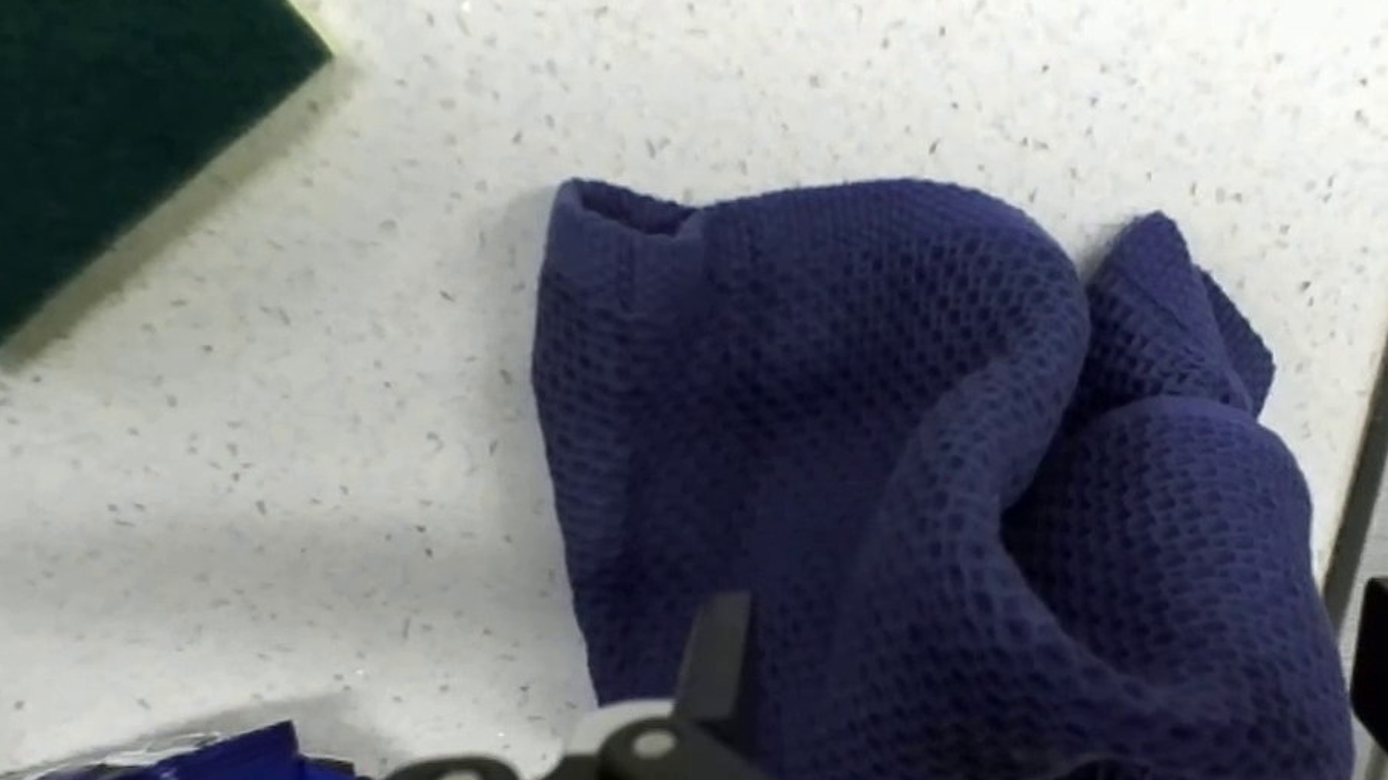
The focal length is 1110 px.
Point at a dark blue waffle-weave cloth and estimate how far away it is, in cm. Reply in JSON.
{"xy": [1025, 643], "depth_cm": 15.8}
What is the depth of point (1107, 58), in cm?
24.8
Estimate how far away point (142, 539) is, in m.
0.272
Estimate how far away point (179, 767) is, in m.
0.246
